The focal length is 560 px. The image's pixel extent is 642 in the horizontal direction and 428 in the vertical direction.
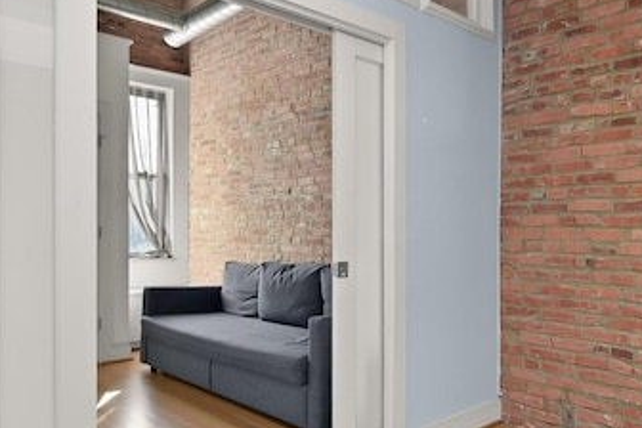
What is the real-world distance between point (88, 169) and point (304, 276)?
2.68m

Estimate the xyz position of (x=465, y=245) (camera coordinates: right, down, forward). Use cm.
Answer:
(90, 19, 338)

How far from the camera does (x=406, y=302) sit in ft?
9.92

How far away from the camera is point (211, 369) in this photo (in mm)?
4116

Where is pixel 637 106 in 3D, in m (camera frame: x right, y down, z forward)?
(1.73, -0.59, 2.95)

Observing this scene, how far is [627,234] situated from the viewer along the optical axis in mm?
2979

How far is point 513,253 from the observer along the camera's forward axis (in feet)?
11.6

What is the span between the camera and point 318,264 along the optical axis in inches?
186

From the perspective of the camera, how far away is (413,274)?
308cm

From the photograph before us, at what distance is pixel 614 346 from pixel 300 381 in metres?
1.81

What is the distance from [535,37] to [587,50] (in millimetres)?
371

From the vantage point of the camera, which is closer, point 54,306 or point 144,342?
point 54,306

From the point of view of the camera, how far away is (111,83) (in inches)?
220

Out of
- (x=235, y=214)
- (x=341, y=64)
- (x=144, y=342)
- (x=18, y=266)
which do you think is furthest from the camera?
(x=235, y=214)

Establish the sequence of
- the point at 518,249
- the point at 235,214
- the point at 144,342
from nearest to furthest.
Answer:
the point at 518,249 → the point at 144,342 → the point at 235,214

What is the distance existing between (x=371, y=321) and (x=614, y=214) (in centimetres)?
149

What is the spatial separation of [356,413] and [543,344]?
4.30 feet

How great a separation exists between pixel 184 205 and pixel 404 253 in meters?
4.22

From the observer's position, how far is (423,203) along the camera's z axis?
3.14 m

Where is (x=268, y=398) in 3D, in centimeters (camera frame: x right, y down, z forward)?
(-32, 118, 359)

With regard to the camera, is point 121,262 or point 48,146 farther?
point 121,262

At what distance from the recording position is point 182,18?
6057 mm
